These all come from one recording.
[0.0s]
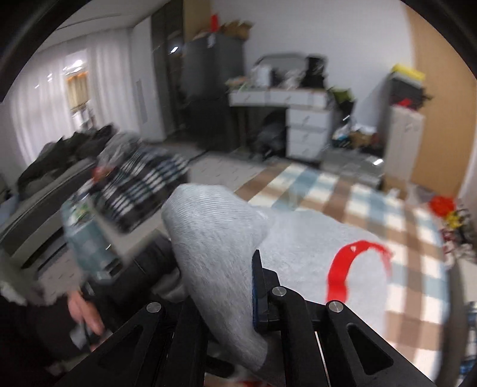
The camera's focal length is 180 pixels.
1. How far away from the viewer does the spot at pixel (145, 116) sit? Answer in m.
2.20 m.
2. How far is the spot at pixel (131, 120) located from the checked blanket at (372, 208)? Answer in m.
2.99 m.
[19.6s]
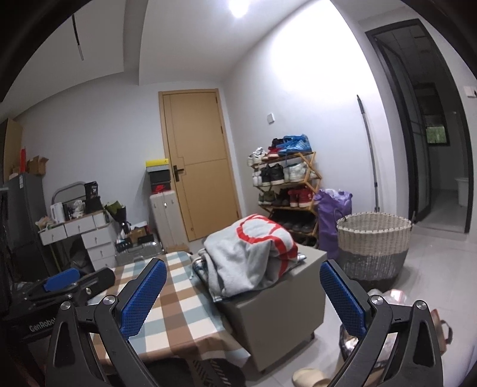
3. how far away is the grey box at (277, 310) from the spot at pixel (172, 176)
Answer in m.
1.93 m.
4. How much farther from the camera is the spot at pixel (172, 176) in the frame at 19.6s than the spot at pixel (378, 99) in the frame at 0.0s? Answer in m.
0.94 m.
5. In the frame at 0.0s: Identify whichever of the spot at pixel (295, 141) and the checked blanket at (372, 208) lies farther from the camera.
The spot at pixel (295, 141).
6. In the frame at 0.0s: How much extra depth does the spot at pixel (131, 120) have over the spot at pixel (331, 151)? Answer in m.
1.16 m.
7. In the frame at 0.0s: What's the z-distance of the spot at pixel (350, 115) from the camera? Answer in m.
1.15 m.
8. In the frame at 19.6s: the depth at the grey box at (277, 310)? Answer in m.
0.41 m.
